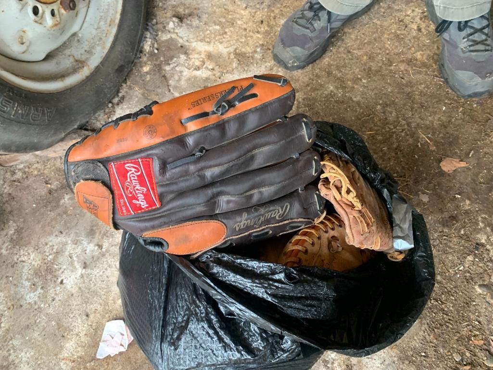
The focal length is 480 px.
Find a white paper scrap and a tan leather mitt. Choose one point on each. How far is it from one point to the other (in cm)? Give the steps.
White paper scrap: at (114, 338), depth ≈ 84.0 cm
Tan leather mitt: at (355, 203), depth ≈ 59.6 cm
Gap across the image ≈ 44.6 cm
Depth gap = 84.0 − 59.6 = 24.4 cm
Distance = √(gap across the image² + depth gap²) = √(44.6² + 24.4²) = 50.8 cm
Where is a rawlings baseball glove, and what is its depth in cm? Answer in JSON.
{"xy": [202, 167], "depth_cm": 56.9}
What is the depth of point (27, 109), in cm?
74.9
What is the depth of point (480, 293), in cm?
70.7
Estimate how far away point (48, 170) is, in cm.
93.7
